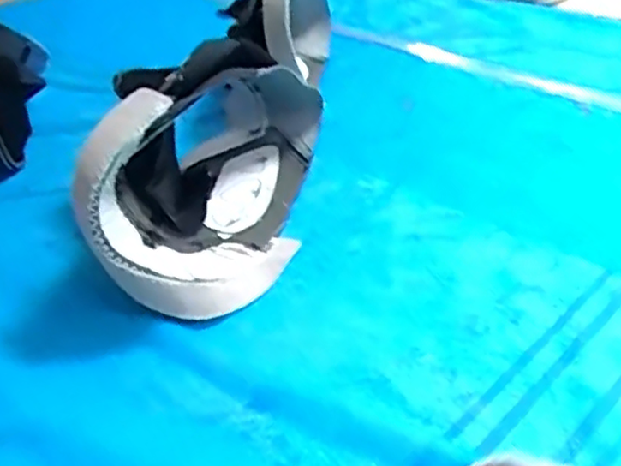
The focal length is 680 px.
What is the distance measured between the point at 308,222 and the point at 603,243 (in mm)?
239

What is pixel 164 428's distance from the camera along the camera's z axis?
41.1 cm

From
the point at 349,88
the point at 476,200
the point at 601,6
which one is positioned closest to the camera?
the point at 476,200

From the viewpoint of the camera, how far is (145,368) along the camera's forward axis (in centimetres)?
45.0

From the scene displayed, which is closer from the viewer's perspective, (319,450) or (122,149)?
(319,450)

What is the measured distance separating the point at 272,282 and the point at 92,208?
0.473 ft

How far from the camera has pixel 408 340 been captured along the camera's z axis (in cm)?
46.5

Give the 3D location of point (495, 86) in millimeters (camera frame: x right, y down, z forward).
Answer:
(219, -173, 804)

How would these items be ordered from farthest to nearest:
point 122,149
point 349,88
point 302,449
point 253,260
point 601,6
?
point 601,6
point 349,88
point 253,260
point 122,149
point 302,449

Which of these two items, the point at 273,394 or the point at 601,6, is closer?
the point at 273,394

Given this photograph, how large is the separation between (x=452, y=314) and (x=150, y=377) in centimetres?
21.4

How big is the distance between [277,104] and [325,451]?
373 mm

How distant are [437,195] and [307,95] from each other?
0.500 feet

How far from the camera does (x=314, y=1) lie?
2.866 ft

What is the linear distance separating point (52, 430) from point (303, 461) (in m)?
0.15

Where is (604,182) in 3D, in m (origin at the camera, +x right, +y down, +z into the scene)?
(0.262, -0.045, 0.603)

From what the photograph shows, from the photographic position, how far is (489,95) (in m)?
0.78

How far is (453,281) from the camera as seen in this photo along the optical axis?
0.52 meters

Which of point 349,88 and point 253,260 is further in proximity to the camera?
point 349,88

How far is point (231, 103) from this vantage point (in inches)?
27.15

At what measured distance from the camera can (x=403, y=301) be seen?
0.50 metres

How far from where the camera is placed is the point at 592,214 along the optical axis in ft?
1.86

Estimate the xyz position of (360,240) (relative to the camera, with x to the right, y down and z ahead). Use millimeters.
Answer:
(41, 6, 555)
